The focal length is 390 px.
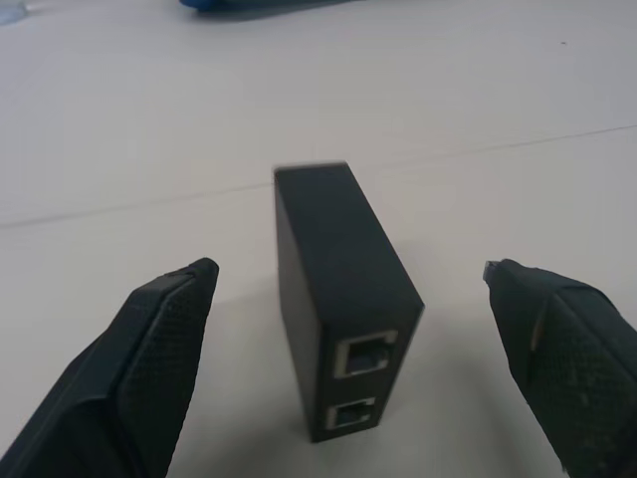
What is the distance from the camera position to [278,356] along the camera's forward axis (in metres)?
0.112

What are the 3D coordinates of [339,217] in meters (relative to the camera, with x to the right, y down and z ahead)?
(0.005, -0.006, 0.098)

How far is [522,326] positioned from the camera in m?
0.079

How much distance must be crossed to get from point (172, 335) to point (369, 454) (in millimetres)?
62

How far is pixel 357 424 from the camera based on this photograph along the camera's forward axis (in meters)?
0.100

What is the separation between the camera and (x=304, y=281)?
0.084 m

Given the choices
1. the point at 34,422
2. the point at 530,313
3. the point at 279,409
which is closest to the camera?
the point at 34,422

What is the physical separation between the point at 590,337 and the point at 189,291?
73mm

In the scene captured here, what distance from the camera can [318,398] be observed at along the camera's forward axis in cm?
9.0

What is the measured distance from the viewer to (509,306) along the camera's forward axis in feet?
0.281

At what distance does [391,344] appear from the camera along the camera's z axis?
3.31 inches

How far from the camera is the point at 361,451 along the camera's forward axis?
0.100 metres

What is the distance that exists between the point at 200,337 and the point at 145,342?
0.025 meters

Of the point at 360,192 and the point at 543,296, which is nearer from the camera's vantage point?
the point at 543,296

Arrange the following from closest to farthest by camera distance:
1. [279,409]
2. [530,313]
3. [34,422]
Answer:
[34,422], [530,313], [279,409]

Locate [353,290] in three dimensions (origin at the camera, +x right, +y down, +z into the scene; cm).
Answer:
(0.7, 1.0, 8.1)

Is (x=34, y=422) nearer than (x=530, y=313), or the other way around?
(x=34, y=422)

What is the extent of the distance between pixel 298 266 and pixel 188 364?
0.103ft

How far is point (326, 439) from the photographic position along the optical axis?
0.102 meters

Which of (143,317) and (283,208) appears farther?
(283,208)

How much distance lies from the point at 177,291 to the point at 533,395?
0.240 ft

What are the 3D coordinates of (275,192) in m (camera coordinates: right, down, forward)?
(-0.012, -0.013, 0.110)

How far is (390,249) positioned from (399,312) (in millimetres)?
17
